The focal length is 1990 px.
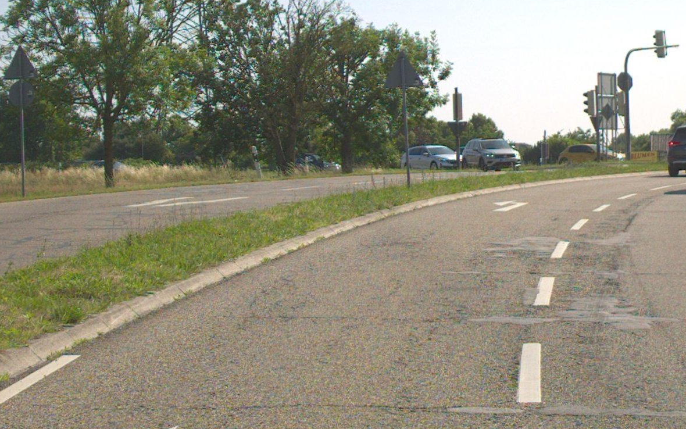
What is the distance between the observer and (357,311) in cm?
1645

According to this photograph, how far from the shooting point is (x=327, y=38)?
66950mm

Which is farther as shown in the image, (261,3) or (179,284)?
(261,3)

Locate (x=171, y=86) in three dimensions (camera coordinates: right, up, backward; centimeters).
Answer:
(-465, 345, -5384)

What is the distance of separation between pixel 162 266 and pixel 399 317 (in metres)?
3.69

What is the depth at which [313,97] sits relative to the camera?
66.2 meters

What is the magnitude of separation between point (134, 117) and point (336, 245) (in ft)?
97.4

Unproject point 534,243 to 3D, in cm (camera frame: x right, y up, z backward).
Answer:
(242, -37, -2521)

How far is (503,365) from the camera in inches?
504

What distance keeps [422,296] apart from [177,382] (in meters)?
6.03

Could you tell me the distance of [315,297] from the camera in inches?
696

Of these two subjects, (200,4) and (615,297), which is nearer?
(615,297)

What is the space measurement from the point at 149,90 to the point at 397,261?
31827 millimetres

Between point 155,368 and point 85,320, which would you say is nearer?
point 155,368

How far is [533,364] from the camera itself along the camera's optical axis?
1284cm

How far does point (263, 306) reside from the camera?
1685 cm

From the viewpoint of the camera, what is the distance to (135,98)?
54.7 meters

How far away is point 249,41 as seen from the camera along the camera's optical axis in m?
65.9

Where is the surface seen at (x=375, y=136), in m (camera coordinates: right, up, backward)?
(1.13, 2.76, -70.66)

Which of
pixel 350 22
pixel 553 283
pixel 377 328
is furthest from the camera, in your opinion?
pixel 350 22

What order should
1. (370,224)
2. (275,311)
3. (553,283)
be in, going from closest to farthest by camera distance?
(275,311) → (553,283) → (370,224)

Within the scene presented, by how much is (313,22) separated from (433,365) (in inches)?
2139

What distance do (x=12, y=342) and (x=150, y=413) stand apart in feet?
7.48
